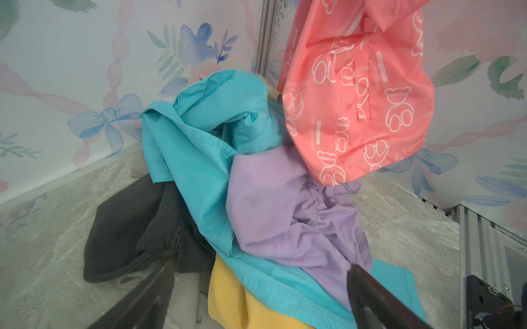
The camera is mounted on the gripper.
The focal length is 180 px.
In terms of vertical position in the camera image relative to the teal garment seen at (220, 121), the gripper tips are further down.
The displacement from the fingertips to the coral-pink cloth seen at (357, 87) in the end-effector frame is 149 mm to the right, 66 mm up and 231 mm forward.
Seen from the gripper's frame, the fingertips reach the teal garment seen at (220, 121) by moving 54 mm to the left, 24 mm up and 210 mm forward.
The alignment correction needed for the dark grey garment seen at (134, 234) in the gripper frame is 195 mm to the left and 131 mm down.
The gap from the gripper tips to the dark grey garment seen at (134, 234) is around 284 mm.
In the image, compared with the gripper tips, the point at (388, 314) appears lower.
